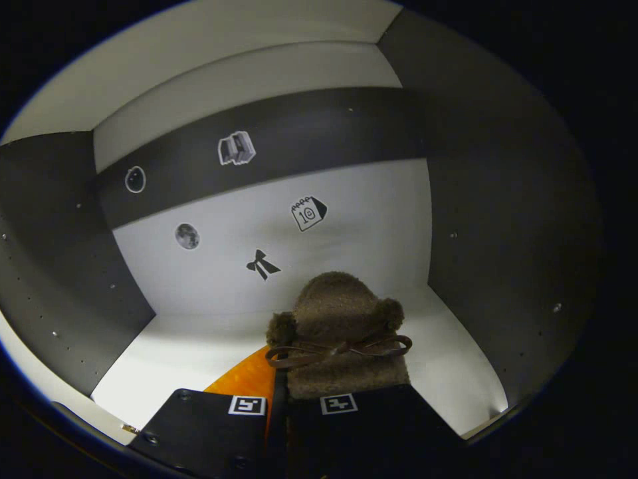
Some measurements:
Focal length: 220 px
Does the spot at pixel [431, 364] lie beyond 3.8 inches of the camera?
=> yes
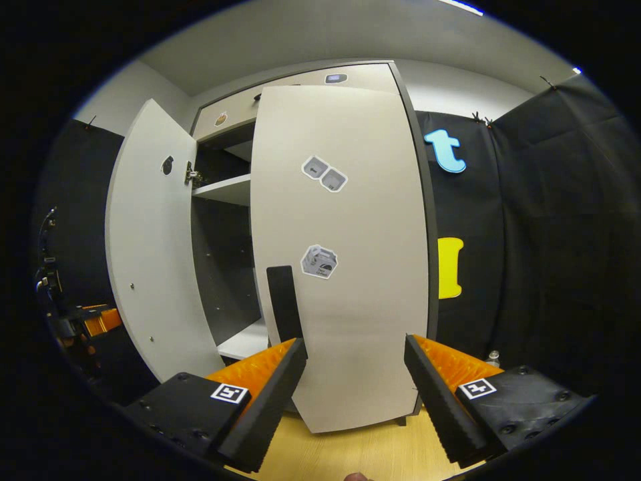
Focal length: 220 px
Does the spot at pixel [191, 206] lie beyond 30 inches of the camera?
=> no
